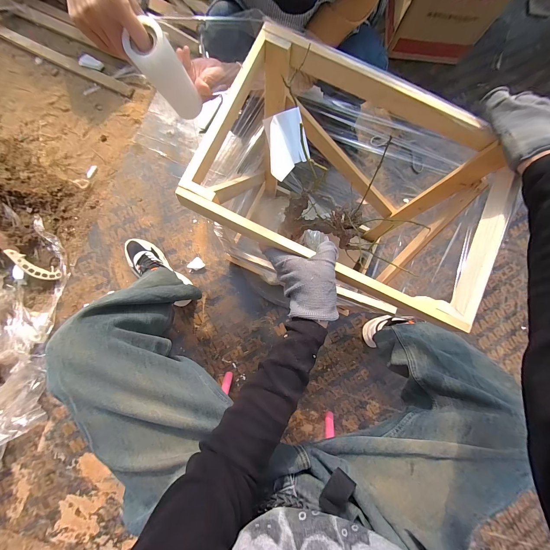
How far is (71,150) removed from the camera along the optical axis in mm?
908

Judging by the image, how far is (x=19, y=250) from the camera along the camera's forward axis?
0.78 meters

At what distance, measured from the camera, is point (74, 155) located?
35.48 inches

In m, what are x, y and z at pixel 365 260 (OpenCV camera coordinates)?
(0.294, -0.046, 0.823)

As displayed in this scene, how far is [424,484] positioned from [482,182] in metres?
0.50

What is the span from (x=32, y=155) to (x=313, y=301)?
46.18 inches

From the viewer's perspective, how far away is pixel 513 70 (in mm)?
1079

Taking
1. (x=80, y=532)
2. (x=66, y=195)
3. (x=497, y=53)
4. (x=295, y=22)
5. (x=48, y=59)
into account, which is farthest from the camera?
(x=497, y=53)

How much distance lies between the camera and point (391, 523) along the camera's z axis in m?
0.38

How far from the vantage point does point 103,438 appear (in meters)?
0.34

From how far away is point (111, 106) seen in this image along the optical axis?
94.5 centimetres

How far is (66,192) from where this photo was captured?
34.22 inches

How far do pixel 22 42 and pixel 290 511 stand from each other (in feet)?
5.45

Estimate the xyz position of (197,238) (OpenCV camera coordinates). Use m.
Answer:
(-0.257, -0.122, 0.842)

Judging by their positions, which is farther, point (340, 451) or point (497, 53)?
point (497, 53)

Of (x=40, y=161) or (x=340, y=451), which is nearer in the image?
(x=340, y=451)

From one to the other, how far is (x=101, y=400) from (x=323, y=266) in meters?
0.33

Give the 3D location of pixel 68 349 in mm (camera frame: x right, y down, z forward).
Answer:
(-269, 97, 330)

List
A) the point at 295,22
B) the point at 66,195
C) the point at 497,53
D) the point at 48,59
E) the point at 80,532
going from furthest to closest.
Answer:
the point at 497,53, the point at 48,59, the point at 66,195, the point at 80,532, the point at 295,22

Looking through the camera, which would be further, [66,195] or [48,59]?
[48,59]

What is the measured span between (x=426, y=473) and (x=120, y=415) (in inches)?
18.58

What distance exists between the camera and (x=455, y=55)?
967 mm

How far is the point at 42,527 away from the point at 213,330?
681 millimetres
